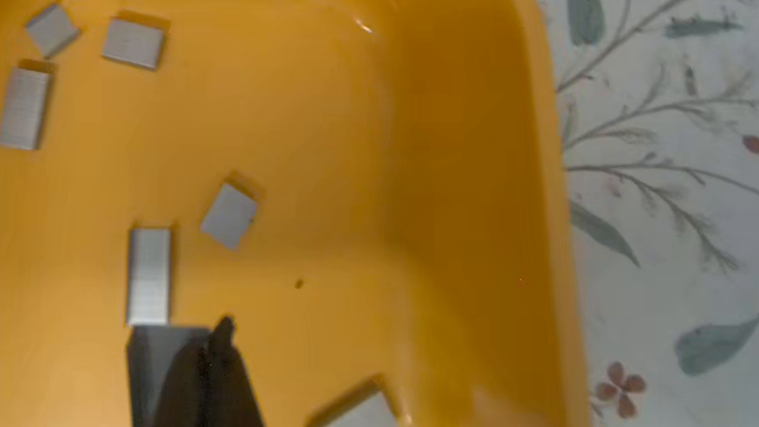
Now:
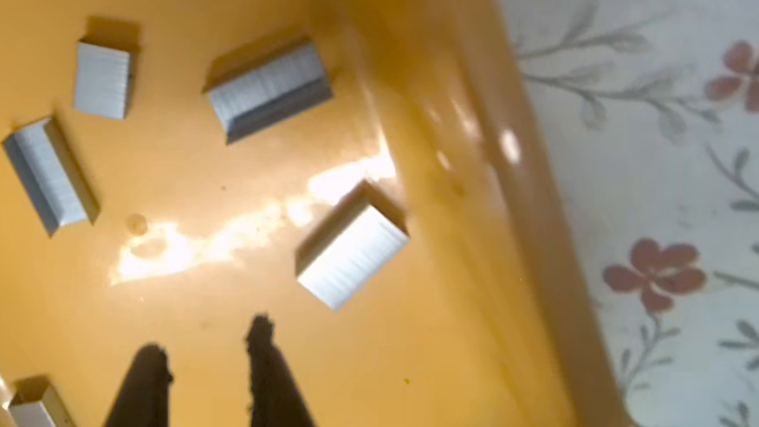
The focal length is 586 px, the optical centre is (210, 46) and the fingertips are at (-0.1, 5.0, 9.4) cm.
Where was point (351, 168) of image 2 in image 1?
[374, 357]
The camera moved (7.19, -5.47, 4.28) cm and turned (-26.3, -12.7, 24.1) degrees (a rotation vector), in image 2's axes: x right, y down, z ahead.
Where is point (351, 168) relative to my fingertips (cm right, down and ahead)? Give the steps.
Match in image 1: (374, 357)
Lens distortion: small
With the camera's turn undone = (374, 357) rotated by (26.3, 12.7, -24.1) degrees = (561, -34)
Disparity in x = 561 - 351 = 210 px
Pixels from centre = 561 - 210 = 351 px
Depth = (focal length × move right - pixels from centre × move ahead) / disparity = (586 × 7.19 - 351 × 4.28) / 210 = (4213.34 - 1502.28) / 210 = 2711.06 / 210 = 12.9 cm
Right of the camera ≈ 3.1 cm
Down from the camera ≈ 2.5 cm
From the fingertips = (right, down, depth) - fingertips = (3.1, 2.5, 12.9) - (-0.1, 5.0, 9.4) = (3.2, -2.5, 3.5) cm
Would closing now pinch that exact spot? no
